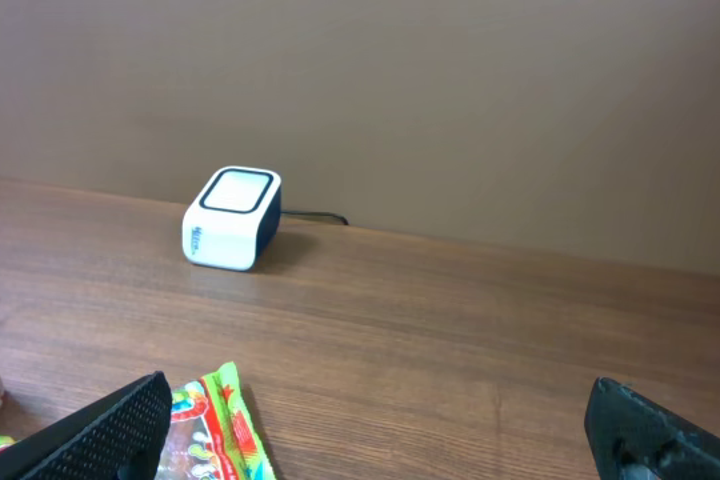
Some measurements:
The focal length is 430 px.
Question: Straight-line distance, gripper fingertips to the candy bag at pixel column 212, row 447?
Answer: about 21.1 cm

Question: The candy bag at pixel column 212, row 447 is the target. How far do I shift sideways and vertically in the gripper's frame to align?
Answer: 10.0 cm left / 15.0 cm down

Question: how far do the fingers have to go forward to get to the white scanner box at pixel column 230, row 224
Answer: about 37.5 cm

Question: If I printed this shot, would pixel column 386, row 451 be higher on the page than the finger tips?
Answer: no

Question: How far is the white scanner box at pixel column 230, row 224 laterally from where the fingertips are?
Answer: 16.9 cm left

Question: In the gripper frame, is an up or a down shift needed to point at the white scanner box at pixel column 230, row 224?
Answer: down

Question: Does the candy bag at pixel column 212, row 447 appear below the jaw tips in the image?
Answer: yes

